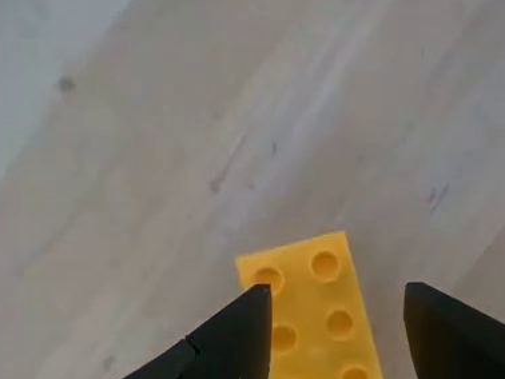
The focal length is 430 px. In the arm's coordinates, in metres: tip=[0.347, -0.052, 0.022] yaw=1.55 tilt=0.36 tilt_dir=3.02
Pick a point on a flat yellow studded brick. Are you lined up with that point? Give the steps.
Flat yellow studded brick: pixel (322, 355)
Going straight down, the gripper lands at: (331, 292)
Gap right in the image ≈ -0.002 m
Gap up in the image ≈ -0.017 m
Image right, in the arm's axes = (cos(yaw), sin(yaw)) = (cos(1.55), sin(1.55)) = (0.021, 1.000)
Image up, in the arm's axes = (-sin(yaw), cos(yaw)) = (-1.000, 0.021)
Move = gap right * image right + gap up * image up = -0.002 * (0.021, 1.000) + (-0.017) * (-1.000, 0.021) = (0.017, -0.002) m
Goal = tip + move = (0.347, -0.052) + (0.017, -0.002) = (0.364, -0.054) m
Distance to move = sqrt(0.017^2 + (-0.002)^2) = 0.017 m
Lined up (within 0.02 m)? 0.017 < 0.02, so yes
